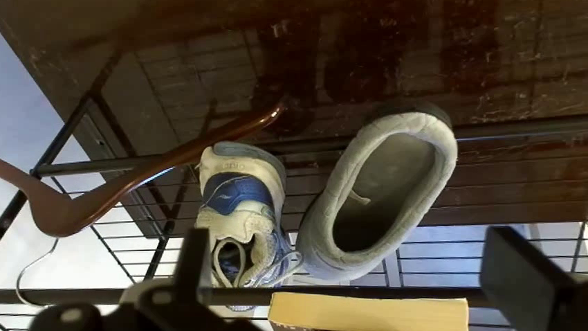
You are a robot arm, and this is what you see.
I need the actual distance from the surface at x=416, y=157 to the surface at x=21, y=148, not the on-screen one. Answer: ~82.0 centimetres
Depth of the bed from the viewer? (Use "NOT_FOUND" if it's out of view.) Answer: NOT_FOUND
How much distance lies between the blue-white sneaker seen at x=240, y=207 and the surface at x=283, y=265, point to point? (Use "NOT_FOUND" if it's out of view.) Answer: ~12.5 centimetres
